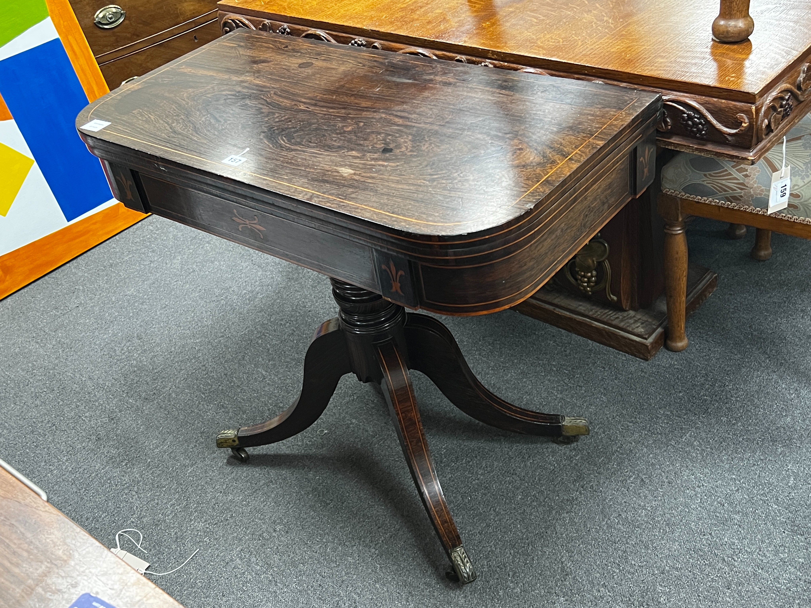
Report the point-to-point distance between the spot at pixel x=493, y=249 and the white paper tag seen at x=779, y=190.
Roughly 0.69m in a straight line.
Report the point-to-point distance between the spot at pixel x=376, y=104 and the spot at pixel x=559, y=496.
Roughly 0.77m in a straight line.
Please tell me whether the spot at pixel x=493, y=249 or the spot at pixel x=559, y=496 is farther from the camera.
The spot at pixel x=559, y=496, it's more distant.
Distance of the white paper tag seen at x=779, y=190 from the lens?
Its depth is about 2.11m.
